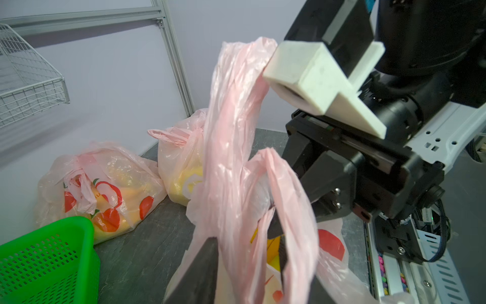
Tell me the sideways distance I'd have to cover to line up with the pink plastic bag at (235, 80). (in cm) 0.5 to the left
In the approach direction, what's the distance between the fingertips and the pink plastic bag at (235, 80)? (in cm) 3.7
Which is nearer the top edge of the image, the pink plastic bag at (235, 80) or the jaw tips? the pink plastic bag at (235, 80)
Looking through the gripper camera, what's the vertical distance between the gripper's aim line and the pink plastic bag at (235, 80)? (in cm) 7.8 up
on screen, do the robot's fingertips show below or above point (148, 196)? below
